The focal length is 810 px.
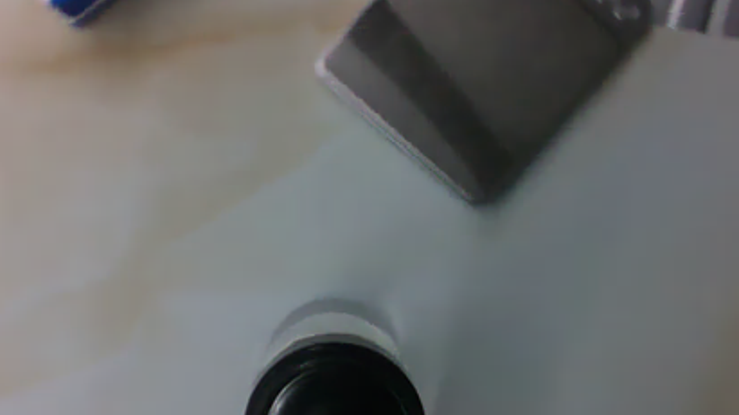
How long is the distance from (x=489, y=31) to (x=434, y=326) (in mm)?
142

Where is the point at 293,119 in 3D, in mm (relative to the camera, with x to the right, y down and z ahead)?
(-36, -42, 390)

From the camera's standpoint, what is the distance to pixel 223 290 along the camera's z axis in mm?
390

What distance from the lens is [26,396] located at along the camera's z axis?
38.7 cm

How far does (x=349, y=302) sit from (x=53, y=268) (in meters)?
0.143

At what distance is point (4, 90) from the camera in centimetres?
38.4

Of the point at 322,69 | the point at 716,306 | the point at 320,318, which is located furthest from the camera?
the point at 716,306

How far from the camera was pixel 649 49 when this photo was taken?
396mm

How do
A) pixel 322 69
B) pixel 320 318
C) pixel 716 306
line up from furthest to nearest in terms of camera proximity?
pixel 716 306 → pixel 322 69 → pixel 320 318

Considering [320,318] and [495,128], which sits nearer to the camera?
[320,318]

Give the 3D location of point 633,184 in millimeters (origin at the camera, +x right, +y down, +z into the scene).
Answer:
(128, -11, 397)

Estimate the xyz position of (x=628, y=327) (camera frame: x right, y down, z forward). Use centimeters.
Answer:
(12.6, 5.9, 39.8)

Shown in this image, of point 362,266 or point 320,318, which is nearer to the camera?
point 320,318

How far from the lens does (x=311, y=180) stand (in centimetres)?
39.1

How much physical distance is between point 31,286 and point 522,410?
0.245 meters

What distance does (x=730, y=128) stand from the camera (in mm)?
398

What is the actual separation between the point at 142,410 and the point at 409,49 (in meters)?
0.214

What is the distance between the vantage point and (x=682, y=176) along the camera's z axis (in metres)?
0.398

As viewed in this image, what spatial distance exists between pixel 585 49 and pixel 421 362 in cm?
16.7

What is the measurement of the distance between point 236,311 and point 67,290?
0.267 ft

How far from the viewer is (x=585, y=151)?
1.298 feet

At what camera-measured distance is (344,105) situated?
391 millimetres

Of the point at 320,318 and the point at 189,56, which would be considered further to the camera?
the point at 189,56
